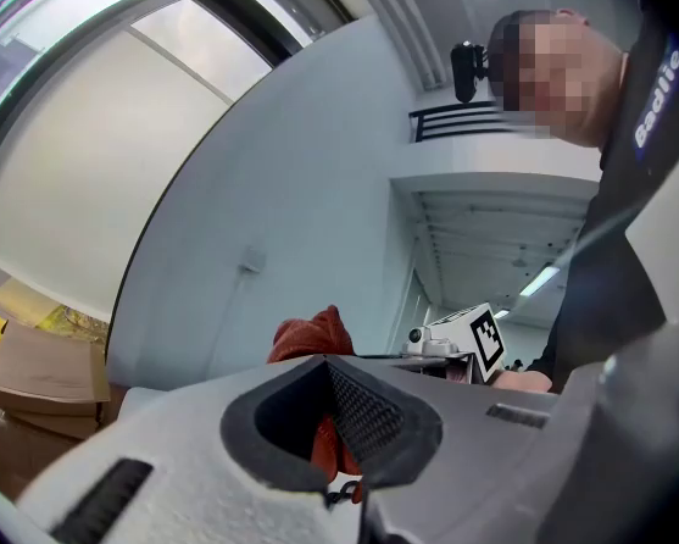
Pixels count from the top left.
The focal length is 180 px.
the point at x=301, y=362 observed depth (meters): 0.096
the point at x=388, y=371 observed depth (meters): 0.084
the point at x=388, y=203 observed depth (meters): 1.508
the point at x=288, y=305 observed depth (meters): 0.804
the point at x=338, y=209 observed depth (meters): 0.986
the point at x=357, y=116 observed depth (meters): 1.013
